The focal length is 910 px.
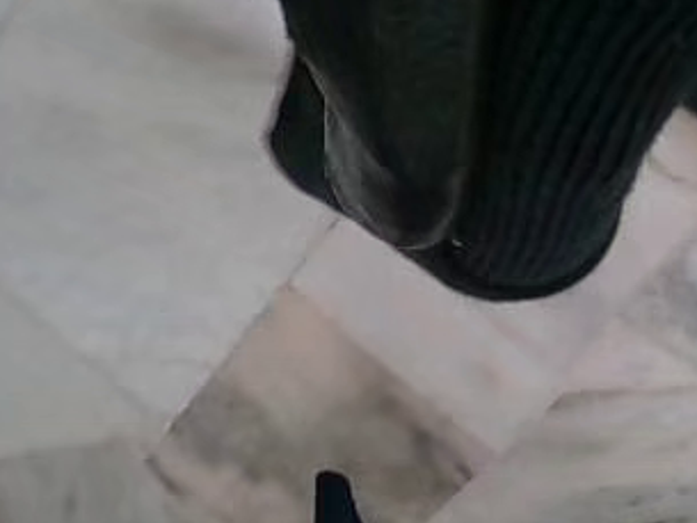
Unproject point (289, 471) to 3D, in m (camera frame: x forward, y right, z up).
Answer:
(1.016, -0.064, -0.232)

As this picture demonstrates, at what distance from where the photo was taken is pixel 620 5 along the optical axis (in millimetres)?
79

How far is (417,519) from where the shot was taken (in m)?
1.040

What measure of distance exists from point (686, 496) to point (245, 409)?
0.503 meters

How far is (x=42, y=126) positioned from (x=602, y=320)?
545 mm

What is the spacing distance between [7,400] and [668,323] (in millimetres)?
683

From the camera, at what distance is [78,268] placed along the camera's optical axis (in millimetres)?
902

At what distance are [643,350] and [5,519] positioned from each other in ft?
2.423

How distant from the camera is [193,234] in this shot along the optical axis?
34.42 inches

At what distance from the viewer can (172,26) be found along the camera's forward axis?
774 millimetres

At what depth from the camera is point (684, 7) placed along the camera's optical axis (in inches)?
3.10

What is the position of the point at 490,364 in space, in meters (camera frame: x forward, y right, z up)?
(0.923, 0.144, -0.105)

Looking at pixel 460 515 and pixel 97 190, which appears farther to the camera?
pixel 460 515

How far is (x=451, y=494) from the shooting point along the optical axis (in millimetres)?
1018

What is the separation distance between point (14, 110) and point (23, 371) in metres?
0.284

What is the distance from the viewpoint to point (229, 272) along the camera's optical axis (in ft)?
2.930

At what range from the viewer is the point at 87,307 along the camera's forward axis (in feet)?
3.029

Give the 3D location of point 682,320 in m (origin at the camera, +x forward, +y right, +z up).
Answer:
(0.880, 0.331, -0.059)

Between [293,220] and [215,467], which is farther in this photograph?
[215,467]

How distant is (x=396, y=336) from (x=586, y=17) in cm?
83.9

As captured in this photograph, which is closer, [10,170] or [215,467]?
[10,170]
